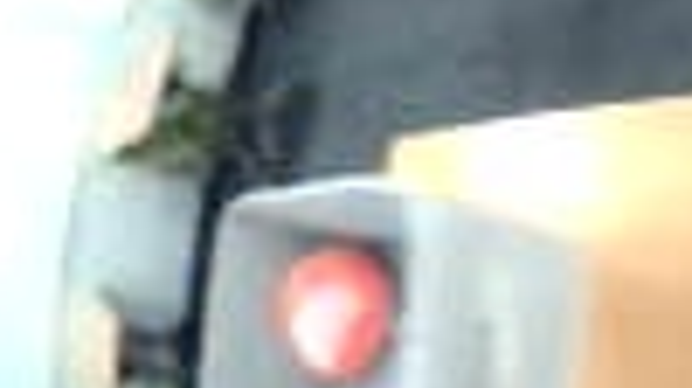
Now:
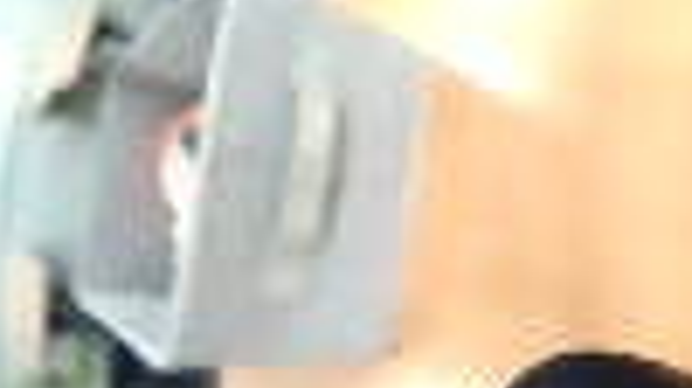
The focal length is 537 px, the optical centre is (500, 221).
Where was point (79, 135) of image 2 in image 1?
[149, 187]
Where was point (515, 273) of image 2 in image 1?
out of view
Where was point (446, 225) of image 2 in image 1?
out of view
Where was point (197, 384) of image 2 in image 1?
out of view
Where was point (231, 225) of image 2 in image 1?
out of view
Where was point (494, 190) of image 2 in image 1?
out of view
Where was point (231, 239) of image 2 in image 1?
out of view
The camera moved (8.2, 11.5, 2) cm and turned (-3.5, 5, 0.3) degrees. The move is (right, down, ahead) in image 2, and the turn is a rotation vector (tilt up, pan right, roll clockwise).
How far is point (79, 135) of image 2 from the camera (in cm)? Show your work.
Match in image 1: (149, 187)
Lens distortion: too large to triangulate
Depth by eye: about 223.1 cm
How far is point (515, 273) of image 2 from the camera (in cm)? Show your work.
Match in image 1: out of view, so can't triangulate
Depth by eye: about 32.3 cm
